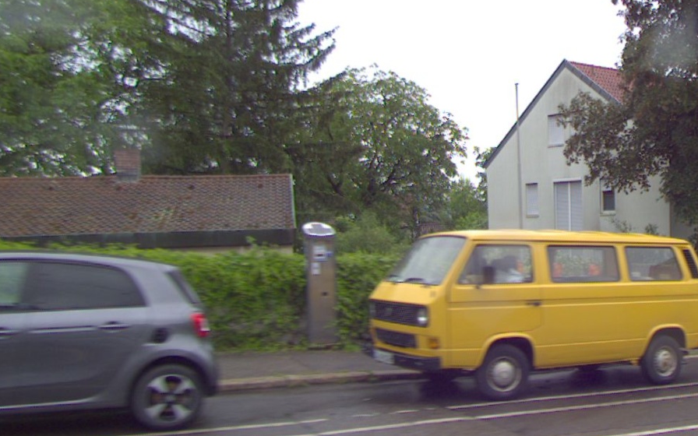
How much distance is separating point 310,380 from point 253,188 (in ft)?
50.4

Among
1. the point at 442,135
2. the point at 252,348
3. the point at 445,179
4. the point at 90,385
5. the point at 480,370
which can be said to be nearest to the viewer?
the point at 90,385

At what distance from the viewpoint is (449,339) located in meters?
8.17

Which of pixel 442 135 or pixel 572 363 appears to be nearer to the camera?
pixel 572 363

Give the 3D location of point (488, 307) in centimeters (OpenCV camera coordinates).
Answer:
(153, 96, 839)

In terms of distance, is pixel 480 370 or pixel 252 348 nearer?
pixel 480 370

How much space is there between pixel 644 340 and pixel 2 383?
22.6 feet

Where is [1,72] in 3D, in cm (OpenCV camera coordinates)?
(-1148, -467, 2958)

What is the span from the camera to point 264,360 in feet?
33.2

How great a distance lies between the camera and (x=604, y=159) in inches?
962

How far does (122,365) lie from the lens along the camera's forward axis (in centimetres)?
725

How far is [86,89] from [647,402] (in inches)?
1003

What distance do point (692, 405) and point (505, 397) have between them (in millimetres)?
2050

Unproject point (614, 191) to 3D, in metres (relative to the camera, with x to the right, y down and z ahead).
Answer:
(10.15, -1.04, 28.35)

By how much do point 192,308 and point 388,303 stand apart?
2261 mm

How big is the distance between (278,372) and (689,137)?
15.7m

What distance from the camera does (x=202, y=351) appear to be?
289 inches

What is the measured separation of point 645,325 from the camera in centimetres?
922

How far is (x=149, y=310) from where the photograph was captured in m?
7.39

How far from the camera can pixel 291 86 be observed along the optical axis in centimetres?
3674

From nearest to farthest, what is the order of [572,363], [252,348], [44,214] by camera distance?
[572,363] < [252,348] < [44,214]

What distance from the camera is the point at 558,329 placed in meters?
8.71

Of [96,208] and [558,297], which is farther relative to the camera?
[96,208]
